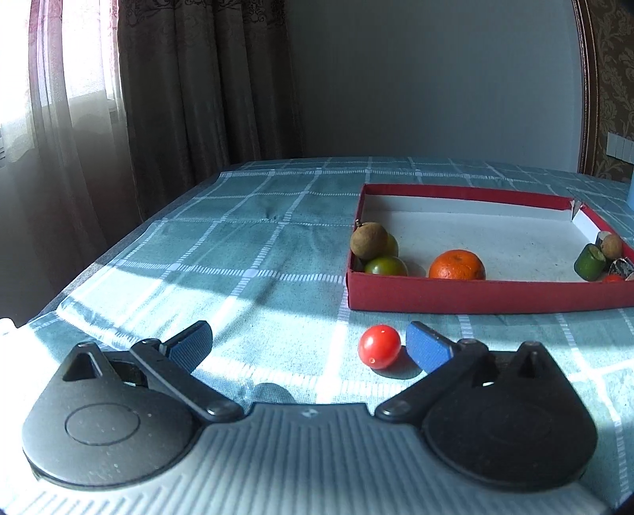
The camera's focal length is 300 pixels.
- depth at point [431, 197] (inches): 13.4
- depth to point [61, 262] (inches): 21.3
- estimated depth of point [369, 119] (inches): 46.0
